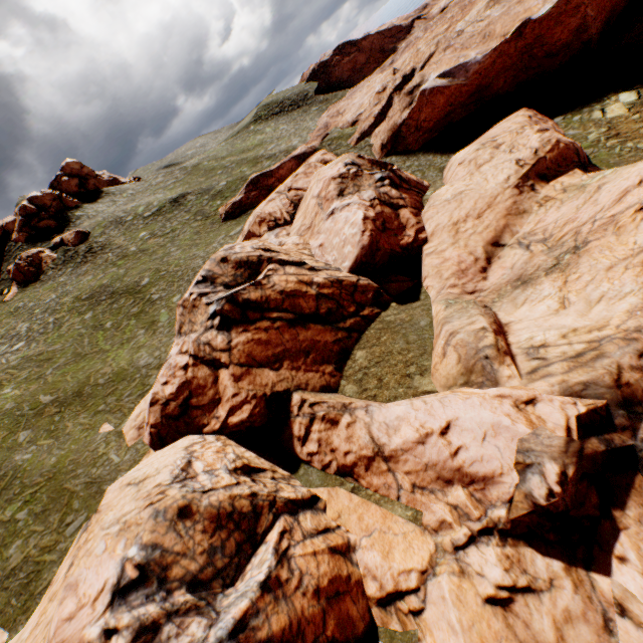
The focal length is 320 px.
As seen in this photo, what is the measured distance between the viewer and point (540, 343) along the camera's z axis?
15219mm

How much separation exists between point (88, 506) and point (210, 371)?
35.0 feet

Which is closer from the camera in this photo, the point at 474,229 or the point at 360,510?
the point at 360,510

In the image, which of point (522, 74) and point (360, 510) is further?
point (522, 74)

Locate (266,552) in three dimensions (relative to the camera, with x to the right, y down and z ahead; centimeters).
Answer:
(-201, 845, 1178)

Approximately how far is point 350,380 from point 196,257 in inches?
1031

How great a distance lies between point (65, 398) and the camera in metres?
26.2

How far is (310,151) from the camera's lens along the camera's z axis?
4738 cm

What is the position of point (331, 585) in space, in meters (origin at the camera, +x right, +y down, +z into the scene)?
(0.35, 9.55, 11.64)

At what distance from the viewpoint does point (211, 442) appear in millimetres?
16547

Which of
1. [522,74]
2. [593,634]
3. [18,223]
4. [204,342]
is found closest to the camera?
[593,634]

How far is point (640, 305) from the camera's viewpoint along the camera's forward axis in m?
13.5

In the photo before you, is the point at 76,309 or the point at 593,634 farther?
the point at 76,309

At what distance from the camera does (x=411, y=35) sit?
2739 inches

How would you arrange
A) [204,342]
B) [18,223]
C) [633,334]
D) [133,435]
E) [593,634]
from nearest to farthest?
[593,634] → [633,334] → [204,342] → [133,435] → [18,223]

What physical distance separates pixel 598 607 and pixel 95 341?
38650mm

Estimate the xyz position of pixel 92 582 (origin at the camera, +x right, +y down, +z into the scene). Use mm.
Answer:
(-7604, 8673, 10695)

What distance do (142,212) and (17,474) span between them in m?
41.8

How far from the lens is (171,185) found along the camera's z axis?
5869 cm

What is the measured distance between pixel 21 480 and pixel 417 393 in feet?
86.1

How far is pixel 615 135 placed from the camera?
26.6m

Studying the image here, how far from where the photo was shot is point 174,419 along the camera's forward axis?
1769 centimetres

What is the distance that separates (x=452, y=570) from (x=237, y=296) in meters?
16.8
